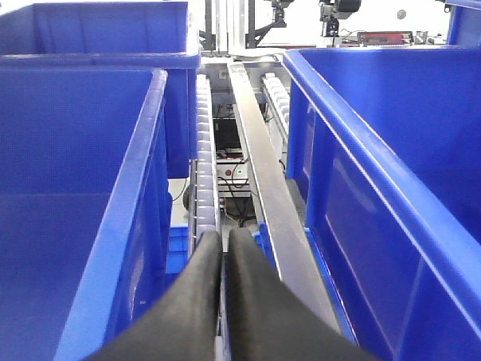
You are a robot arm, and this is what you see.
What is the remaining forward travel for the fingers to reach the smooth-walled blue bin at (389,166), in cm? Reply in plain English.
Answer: The approach-axis offset between the TCP and the smooth-walled blue bin at (389,166) is 10.0 cm.
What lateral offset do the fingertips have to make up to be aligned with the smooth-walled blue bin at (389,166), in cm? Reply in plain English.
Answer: Laterally, the smooth-walled blue bin at (389,166) lies away from the gripper tips by 9.2 cm to the right.
